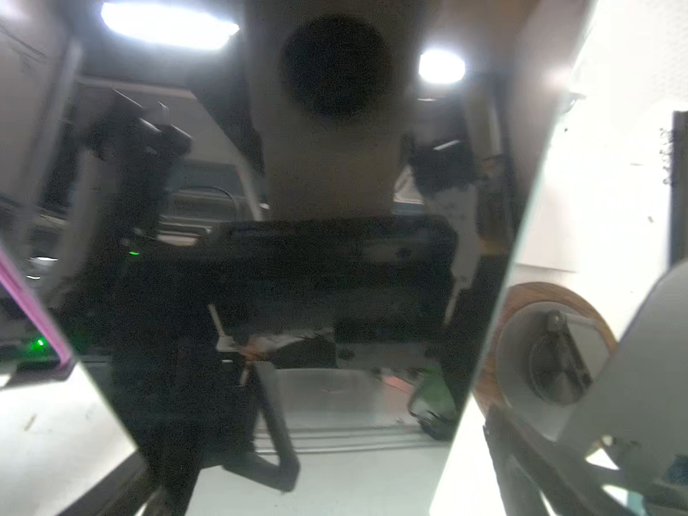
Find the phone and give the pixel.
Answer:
[294,290]

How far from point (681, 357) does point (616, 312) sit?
0.360ft

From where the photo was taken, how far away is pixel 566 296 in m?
0.18

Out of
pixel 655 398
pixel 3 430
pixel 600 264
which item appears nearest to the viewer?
pixel 655 398

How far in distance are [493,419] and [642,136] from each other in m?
0.25

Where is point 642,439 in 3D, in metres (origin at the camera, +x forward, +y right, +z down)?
(0.107, 0.111, 0.063)

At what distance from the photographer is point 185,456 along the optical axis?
0.09m

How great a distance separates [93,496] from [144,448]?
1.3 centimetres

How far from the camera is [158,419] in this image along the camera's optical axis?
80mm

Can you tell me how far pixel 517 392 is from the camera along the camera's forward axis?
0.531ft

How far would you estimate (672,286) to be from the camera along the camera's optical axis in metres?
0.09

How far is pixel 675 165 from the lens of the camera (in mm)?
206

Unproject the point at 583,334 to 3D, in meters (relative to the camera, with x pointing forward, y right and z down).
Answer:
(0.154, 0.129, 0.038)

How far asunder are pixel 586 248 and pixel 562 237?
0.056 ft

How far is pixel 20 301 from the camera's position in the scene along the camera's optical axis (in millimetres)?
110

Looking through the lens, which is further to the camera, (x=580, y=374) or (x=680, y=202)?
(x=680, y=202)

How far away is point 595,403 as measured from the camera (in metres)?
0.10

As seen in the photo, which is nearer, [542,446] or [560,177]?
[542,446]
